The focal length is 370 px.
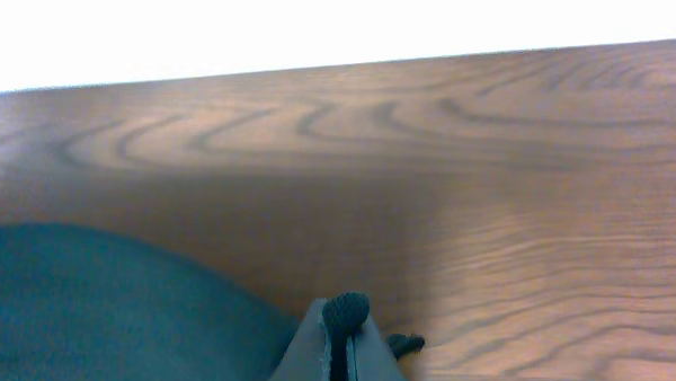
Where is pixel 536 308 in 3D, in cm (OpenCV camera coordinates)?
(18.1, 10.7, 32.8)

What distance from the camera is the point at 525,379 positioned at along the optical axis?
310 millimetres

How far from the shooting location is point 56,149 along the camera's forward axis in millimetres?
483

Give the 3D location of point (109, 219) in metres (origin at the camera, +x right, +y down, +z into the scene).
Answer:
(-0.271, 0.034, 0.433)

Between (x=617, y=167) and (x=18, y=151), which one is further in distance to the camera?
(x=18, y=151)

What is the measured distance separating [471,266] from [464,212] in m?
0.055

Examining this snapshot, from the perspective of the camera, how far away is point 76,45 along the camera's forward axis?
0.442 metres

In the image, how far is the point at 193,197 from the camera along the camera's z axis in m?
0.425

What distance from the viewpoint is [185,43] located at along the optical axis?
1.424 ft

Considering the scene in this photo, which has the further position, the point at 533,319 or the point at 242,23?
the point at 242,23

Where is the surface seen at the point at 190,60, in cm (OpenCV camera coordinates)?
(-18.6, -16.5, 46.2)

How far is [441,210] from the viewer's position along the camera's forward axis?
0.376 metres

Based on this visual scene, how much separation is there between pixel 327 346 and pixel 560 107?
0.427 meters

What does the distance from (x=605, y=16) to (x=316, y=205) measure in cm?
36.6

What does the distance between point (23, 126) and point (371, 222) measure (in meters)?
0.506

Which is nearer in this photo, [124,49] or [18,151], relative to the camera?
[124,49]

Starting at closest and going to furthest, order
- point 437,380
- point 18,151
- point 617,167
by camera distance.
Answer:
point 437,380 < point 617,167 < point 18,151

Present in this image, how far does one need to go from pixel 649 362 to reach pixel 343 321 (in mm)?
362

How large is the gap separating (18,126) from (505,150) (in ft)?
2.096

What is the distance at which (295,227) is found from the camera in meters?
0.393

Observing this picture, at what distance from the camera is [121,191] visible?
444 mm

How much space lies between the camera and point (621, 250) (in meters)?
0.335

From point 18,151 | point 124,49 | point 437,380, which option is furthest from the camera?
point 18,151
